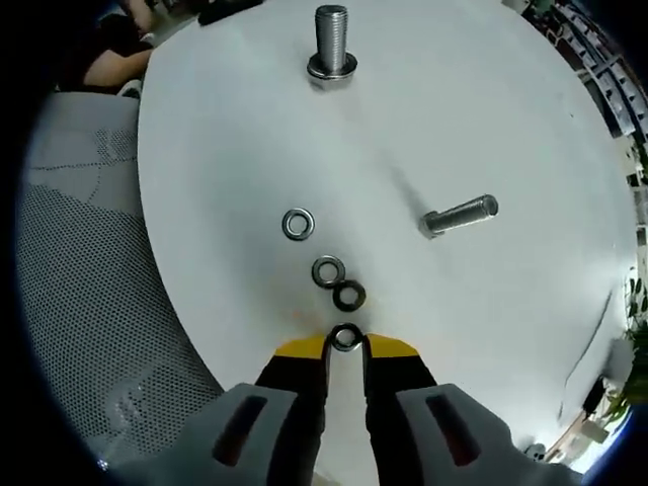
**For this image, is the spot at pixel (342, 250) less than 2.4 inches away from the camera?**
no

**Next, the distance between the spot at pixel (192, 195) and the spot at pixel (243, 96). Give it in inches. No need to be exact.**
As the crow flies, the spot at pixel (192, 195) to the spot at pixel (243, 96) is 4 inches.

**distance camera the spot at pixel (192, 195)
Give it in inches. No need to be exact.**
The spot at pixel (192, 195) sits 5 inches from the camera.

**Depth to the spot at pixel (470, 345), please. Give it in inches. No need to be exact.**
From the lens, the spot at pixel (470, 345) is about 5 inches away.

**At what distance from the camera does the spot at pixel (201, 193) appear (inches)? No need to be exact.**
The spot at pixel (201, 193) is at a depth of 5 inches.

